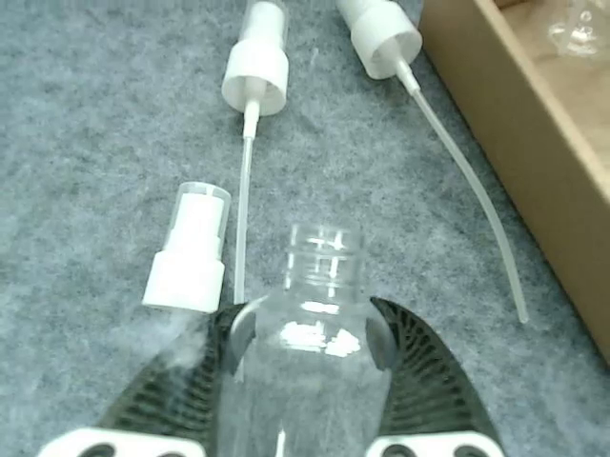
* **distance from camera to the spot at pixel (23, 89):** 6.6 in
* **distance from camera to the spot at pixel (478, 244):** 6.1 in
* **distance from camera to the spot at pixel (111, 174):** 6.2 in
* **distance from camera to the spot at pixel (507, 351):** 5.7 in
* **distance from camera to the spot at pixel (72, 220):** 6.0 in
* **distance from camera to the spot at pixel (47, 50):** 6.8 in
